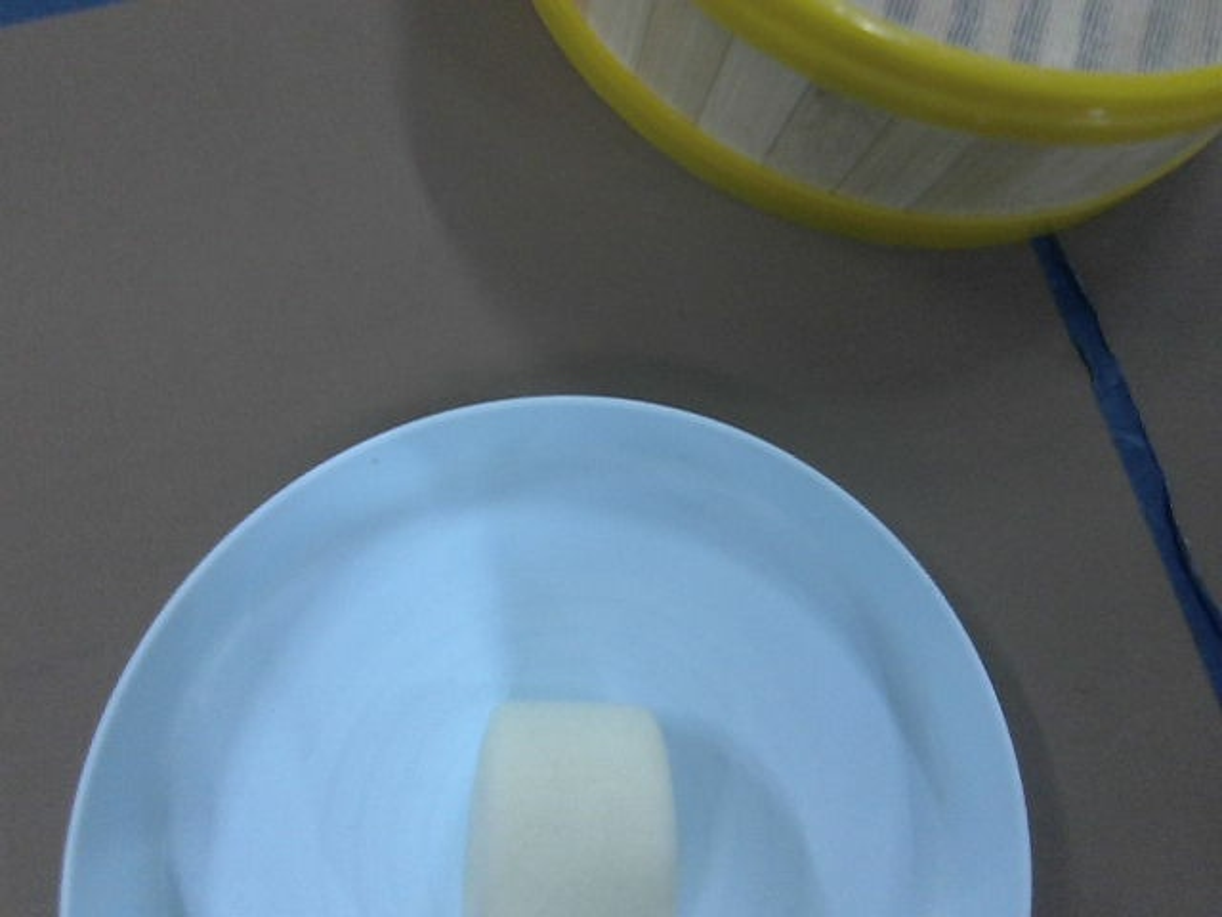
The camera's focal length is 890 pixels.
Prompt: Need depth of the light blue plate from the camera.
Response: 18.4 centimeters.

